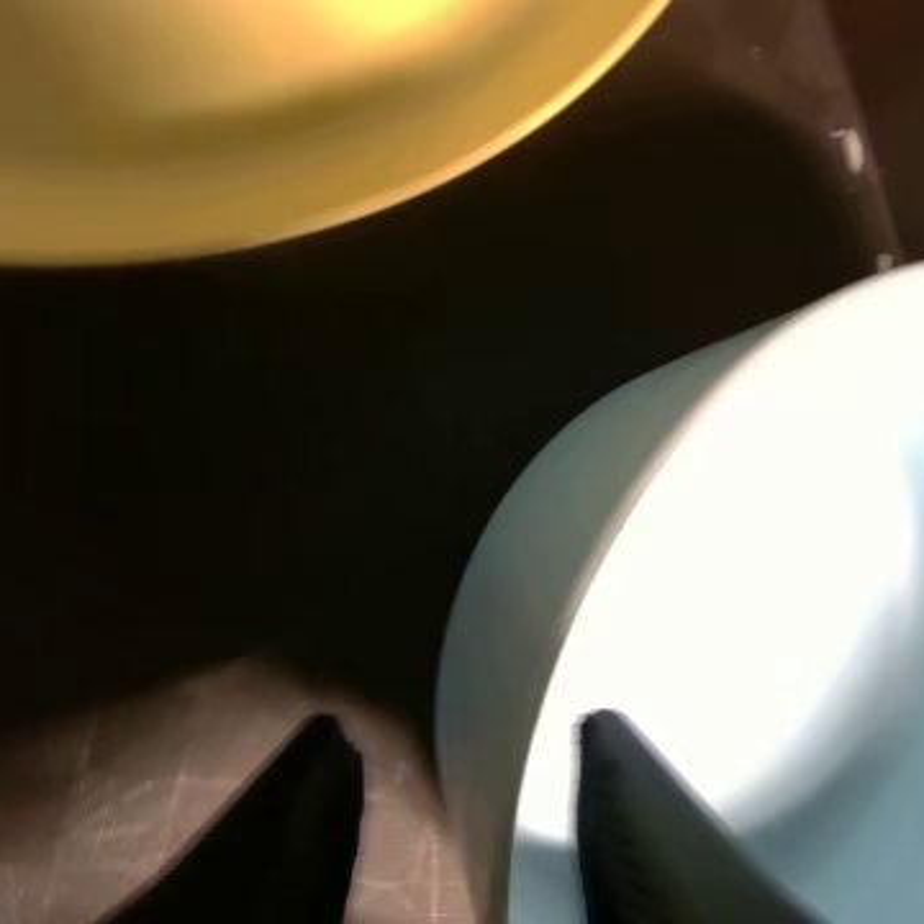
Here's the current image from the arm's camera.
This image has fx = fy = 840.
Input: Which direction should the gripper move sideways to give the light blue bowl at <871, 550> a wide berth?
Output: Left
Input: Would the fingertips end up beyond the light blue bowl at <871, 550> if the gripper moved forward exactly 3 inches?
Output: Yep
